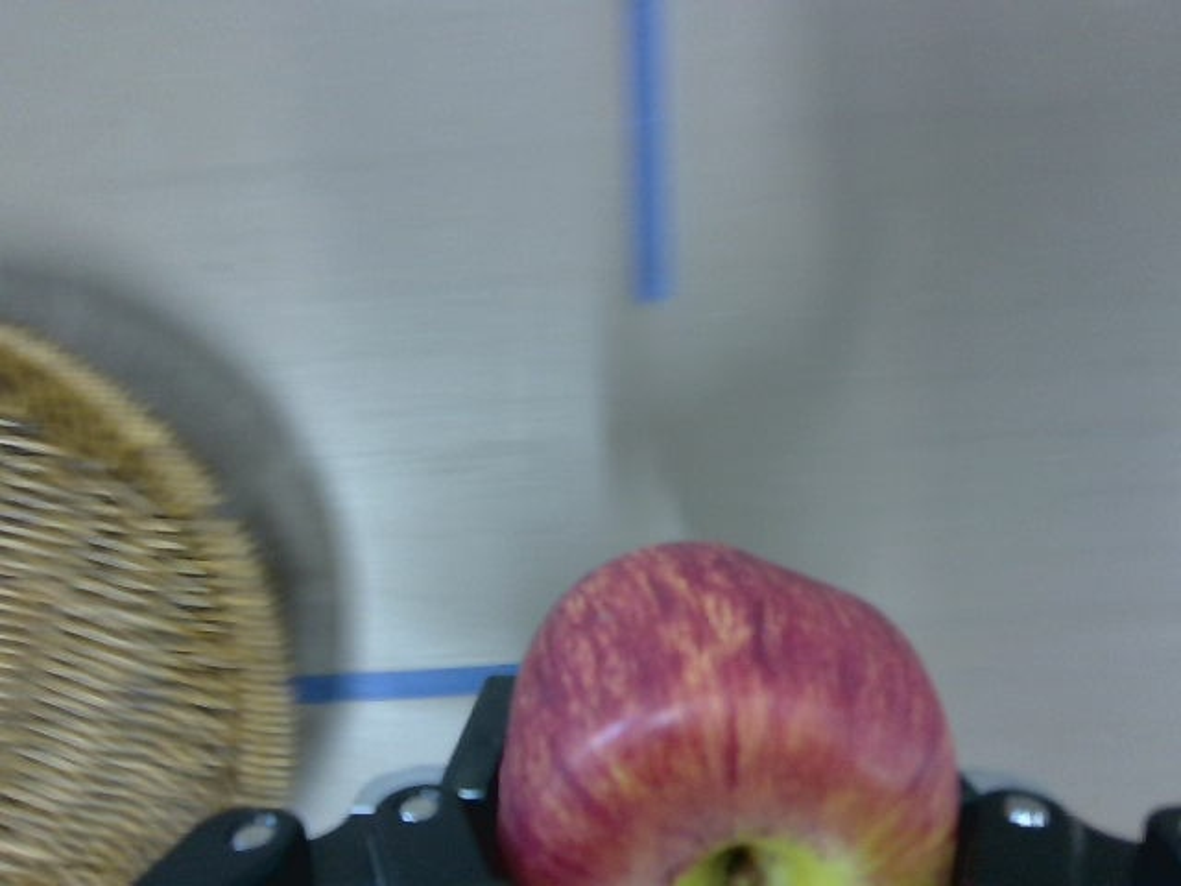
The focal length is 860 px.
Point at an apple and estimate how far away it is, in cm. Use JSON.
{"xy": [727, 724], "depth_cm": 10.3}
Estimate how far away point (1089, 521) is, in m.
0.28
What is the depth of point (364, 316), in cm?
27.2
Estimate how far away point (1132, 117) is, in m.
0.26
